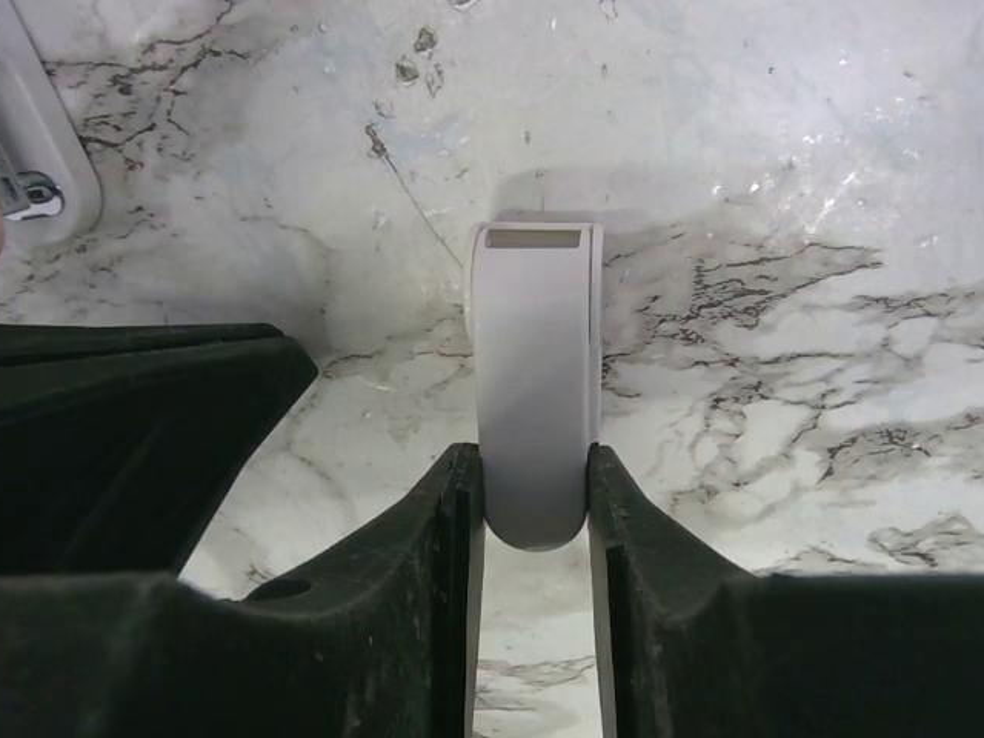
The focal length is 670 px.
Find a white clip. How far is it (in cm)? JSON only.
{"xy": [535, 269], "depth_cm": 12.3}
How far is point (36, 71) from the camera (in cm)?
14.1
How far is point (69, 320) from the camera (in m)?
0.176
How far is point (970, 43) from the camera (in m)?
0.121
